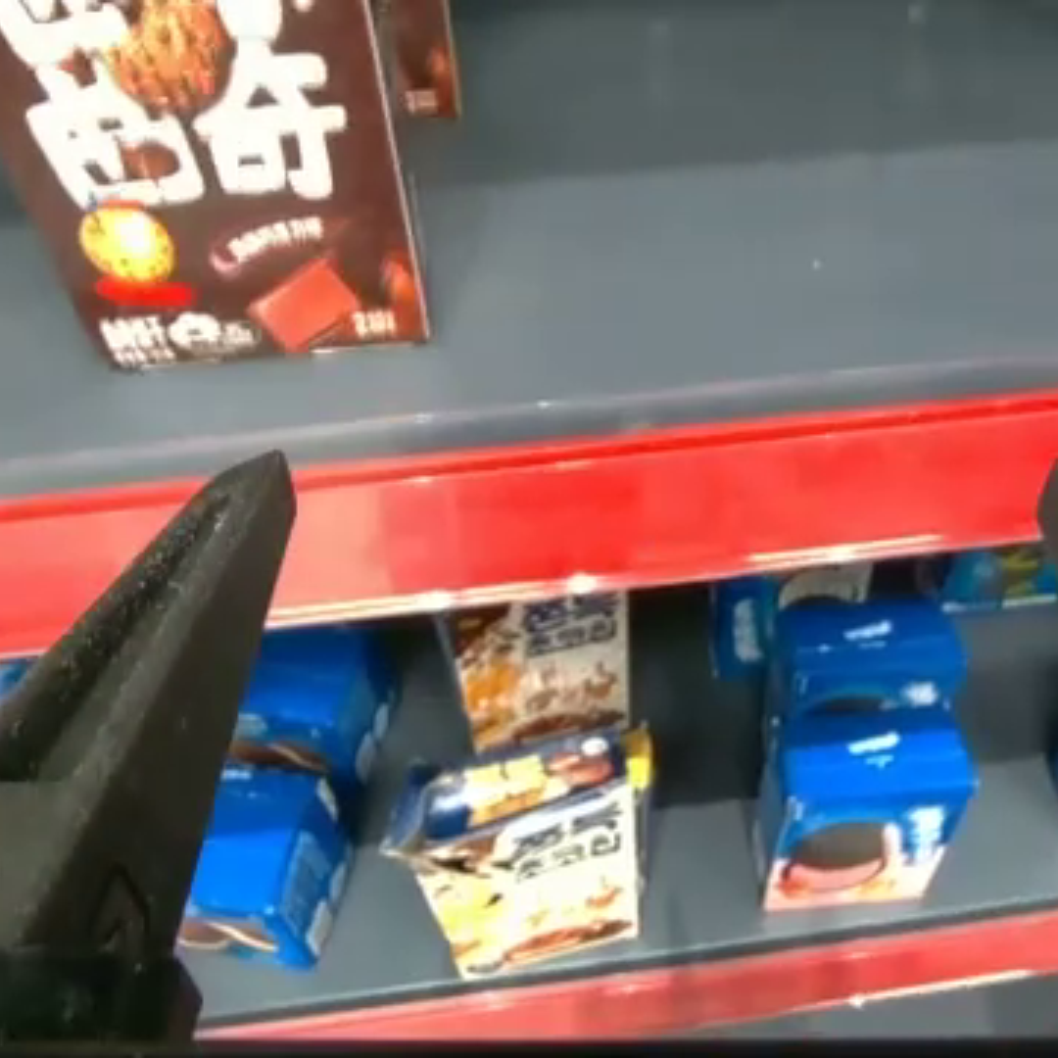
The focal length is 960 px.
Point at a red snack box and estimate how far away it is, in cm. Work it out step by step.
Pixel: (183, 113)
Edges: (18, 185), (395, 151)
Size in pixels = √((395 - 18)² + (185 - 151)²) = 379 px
Actual size ≈ 8.6 cm
Depth = focal length · actual size / size in pixels = 960 · 8.6 / 379 = 21.8 cm
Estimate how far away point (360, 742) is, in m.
0.557
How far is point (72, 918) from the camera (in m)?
0.070
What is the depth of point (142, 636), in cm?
9.2
